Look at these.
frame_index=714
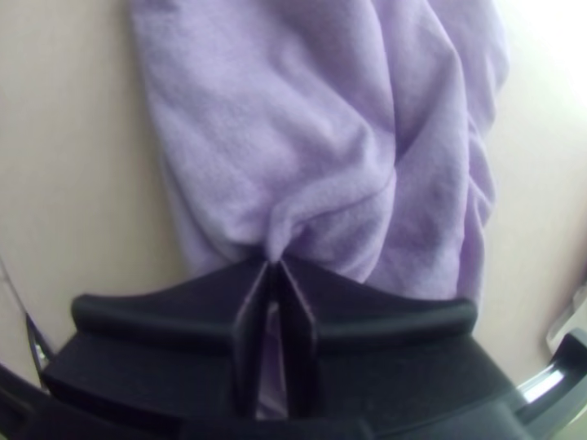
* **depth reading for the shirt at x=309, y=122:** 0.098 meters.
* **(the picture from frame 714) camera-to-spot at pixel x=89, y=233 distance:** 0.125 meters.
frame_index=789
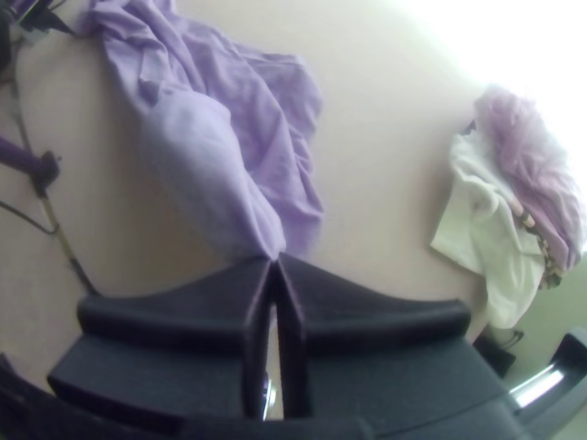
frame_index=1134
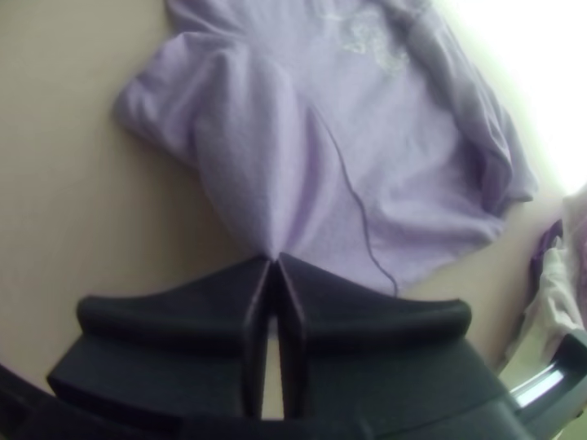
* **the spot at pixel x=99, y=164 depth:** 0.144 meters.
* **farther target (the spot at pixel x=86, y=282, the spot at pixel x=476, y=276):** The spot at pixel x=476, y=276.
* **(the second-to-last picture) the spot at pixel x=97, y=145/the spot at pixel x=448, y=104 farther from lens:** The spot at pixel x=448, y=104.
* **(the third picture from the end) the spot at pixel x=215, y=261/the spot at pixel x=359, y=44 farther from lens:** The spot at pixel x=215, y=261.
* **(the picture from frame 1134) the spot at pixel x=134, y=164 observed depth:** 0.150 meters.
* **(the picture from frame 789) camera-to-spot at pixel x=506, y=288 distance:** 0.319 meters.
